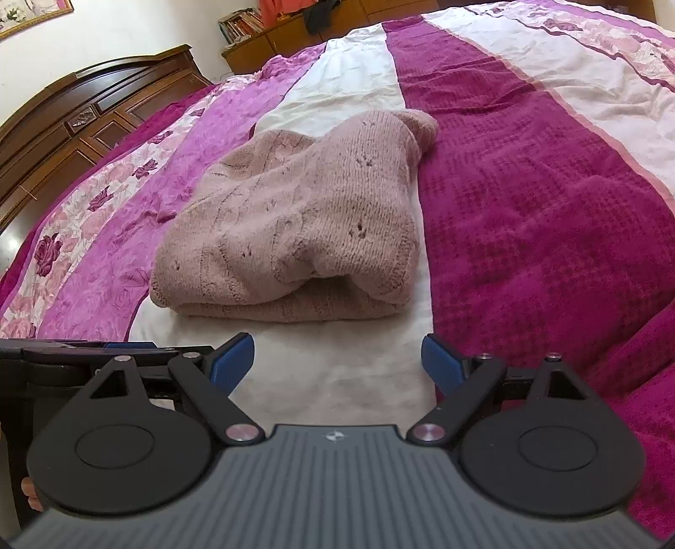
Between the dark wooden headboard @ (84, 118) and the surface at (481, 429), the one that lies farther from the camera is the dark wooden headboard @ (84, 118).
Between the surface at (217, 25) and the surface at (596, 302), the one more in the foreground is the surface at (596, 302).
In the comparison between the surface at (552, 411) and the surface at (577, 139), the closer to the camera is the surface at (552, 411).
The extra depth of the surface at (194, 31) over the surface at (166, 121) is 27.6 inches.
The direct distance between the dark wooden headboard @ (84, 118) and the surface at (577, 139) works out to 65.6 inches.
